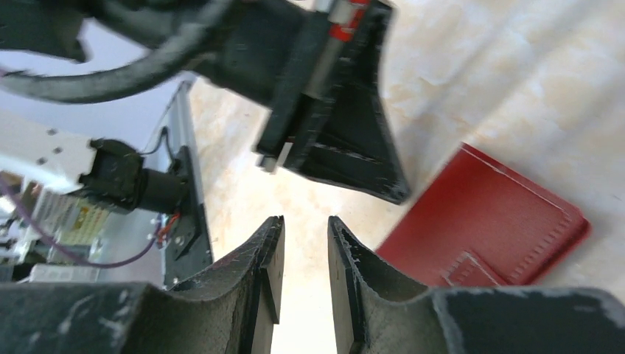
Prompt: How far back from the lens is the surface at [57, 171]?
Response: 359 millimetres

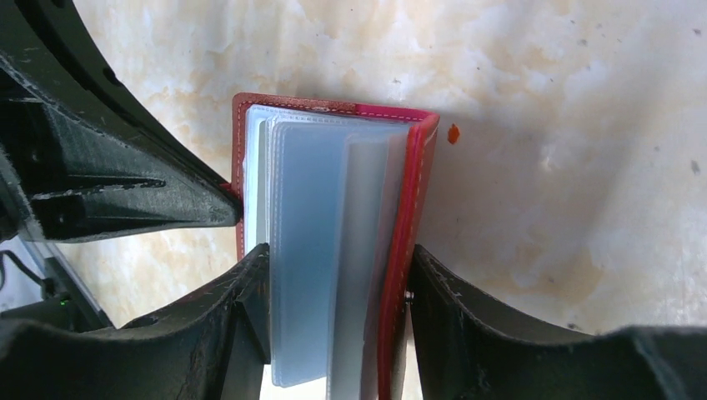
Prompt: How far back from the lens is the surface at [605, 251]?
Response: 115 millimetres

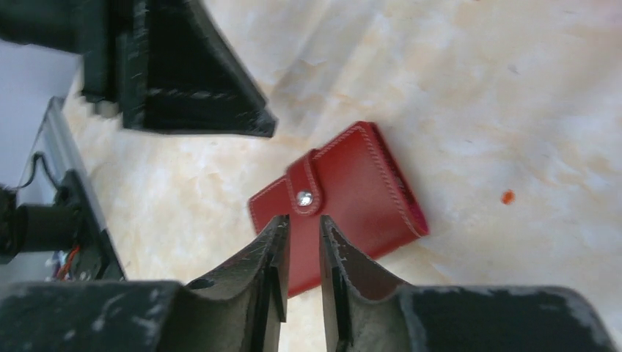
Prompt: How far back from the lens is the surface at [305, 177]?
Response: 197 millimetres

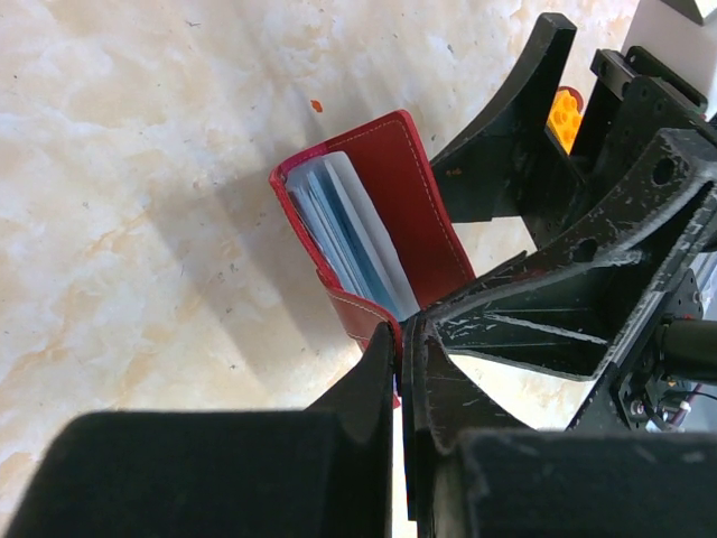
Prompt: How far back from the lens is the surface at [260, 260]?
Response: 234 millimetres

